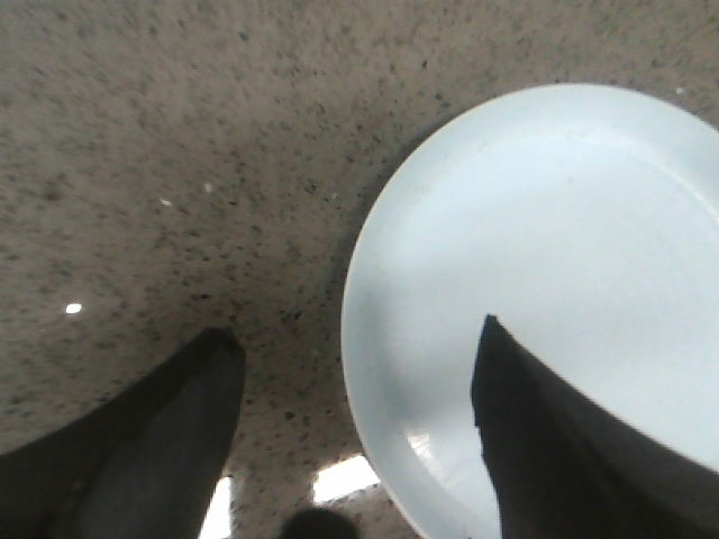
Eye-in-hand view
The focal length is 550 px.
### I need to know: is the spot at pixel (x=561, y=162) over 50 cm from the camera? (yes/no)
no

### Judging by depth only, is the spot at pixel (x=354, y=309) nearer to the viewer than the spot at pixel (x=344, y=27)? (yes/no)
yes

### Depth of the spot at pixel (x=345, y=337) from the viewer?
roughly 17.7 cm

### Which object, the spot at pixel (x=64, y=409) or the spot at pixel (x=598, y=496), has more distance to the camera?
the spot at pixel (x=64, y=409)

